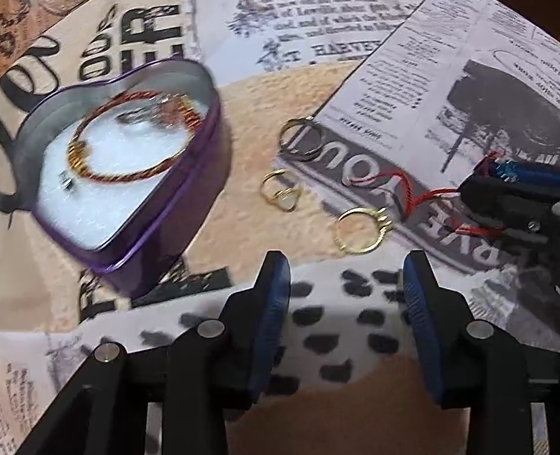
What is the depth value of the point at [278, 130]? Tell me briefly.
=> In this image, the depth of the point at [278, 130] is roughly 0.169 m.
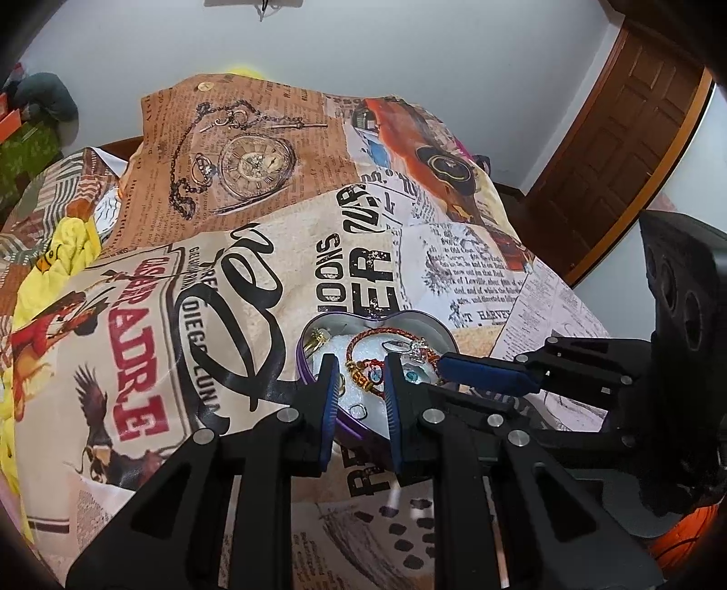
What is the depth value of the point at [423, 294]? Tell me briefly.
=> In this image, the depth of the point at [423, 294] is roughly 0.242 m.
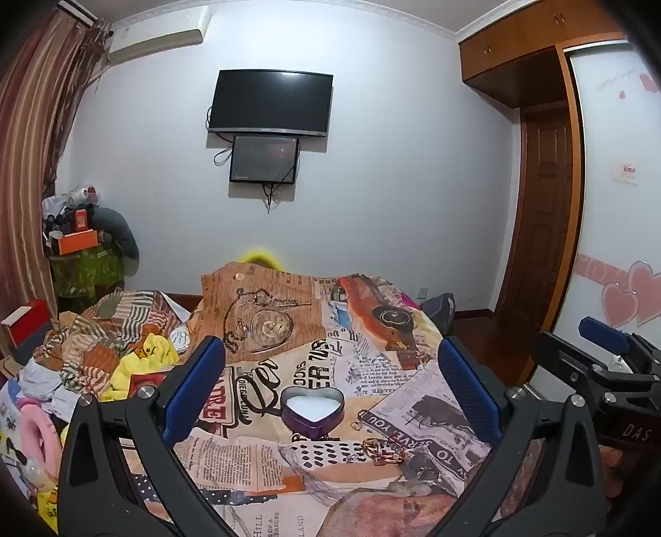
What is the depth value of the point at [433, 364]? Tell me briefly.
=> In this image, the depth of the point at [433, 364] is roughly 0.514 m.
